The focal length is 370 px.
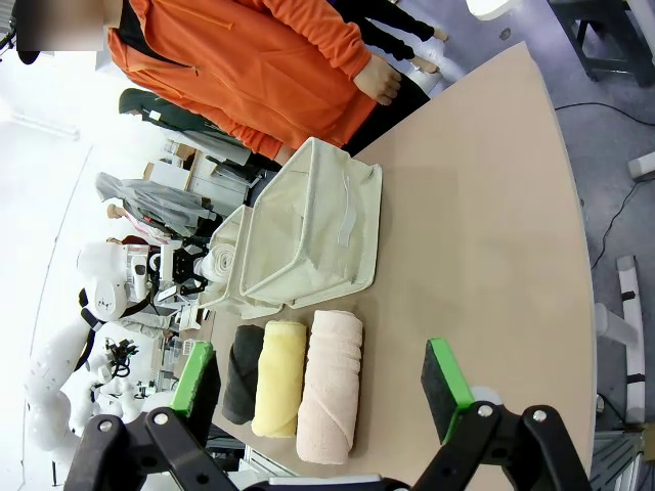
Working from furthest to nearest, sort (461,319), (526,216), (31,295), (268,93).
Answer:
(31,295)
(268,93)
(461,319)
(526,216)

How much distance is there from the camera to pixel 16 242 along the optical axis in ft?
12.327

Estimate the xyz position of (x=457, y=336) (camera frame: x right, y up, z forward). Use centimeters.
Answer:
(14.5, -9.2, 39.0)

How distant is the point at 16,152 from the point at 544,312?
20.116ft

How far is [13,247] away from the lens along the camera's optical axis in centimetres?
372.3

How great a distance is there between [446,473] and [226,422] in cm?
99.5

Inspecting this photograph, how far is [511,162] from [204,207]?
2.513 meters

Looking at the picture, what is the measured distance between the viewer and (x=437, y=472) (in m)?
0.073

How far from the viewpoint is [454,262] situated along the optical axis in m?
0.425

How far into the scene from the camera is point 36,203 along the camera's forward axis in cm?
402.0

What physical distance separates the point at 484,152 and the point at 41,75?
17.091 feet

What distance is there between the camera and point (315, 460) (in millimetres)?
440

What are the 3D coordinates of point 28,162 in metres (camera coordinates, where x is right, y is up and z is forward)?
(-4.341, 1.321, 3.985)

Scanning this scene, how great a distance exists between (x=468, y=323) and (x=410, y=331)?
0.090 meters

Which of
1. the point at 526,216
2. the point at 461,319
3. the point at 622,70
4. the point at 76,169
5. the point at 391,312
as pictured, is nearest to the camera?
the point at 526,216

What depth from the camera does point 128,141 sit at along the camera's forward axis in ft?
14.528

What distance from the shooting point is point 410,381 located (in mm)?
431

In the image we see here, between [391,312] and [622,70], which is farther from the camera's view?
[622,70]

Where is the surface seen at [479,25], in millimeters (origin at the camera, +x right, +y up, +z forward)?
(836, 1263, 1658)

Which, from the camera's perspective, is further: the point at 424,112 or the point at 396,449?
the point at 424,112

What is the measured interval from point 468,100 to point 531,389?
0.383 meters

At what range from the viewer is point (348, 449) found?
1.526ft

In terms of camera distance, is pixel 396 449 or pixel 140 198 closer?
pixel 396 449
